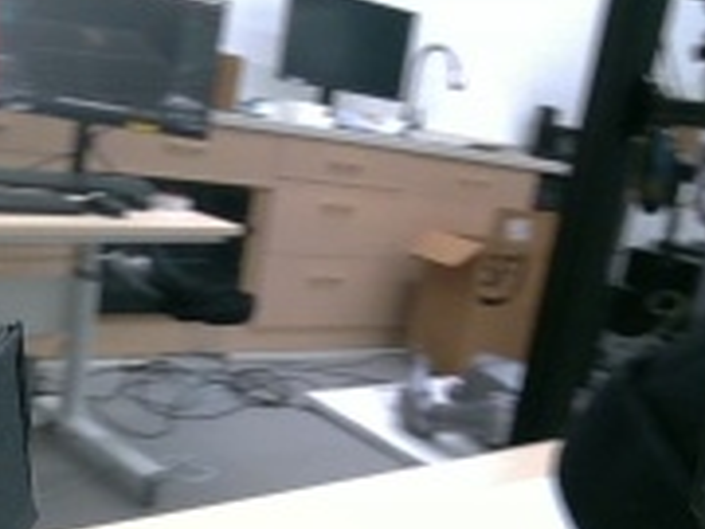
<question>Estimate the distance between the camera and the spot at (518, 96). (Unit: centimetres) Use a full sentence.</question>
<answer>The z-distance from the camera to the spot at (518, 96) is 417cm.</answer>
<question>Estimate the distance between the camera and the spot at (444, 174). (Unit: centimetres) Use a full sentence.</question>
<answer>The z-distance from the camera to the spot at (444, 174) is 360cm.</answer>
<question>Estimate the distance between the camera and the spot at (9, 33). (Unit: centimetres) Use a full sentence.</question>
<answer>The z-distance from the camera to the spot at (9, 33) is 179cm.</answer>
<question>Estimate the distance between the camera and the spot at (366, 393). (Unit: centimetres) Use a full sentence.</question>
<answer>The z-distance from the camera to the spot at (366, 393) is 284cm.</answer>
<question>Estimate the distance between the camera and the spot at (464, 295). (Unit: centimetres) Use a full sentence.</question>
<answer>The z-distance from the camera to the spot at (464, 295) is 329cm.</answer>
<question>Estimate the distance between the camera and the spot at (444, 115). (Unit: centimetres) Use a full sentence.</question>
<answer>The z-distance from the camera to the spot at (444, 115) is 394cm.</answer>
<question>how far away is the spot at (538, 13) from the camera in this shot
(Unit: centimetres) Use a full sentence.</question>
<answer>The spot at (538, 13) sits 413cm from the camera.</answer>
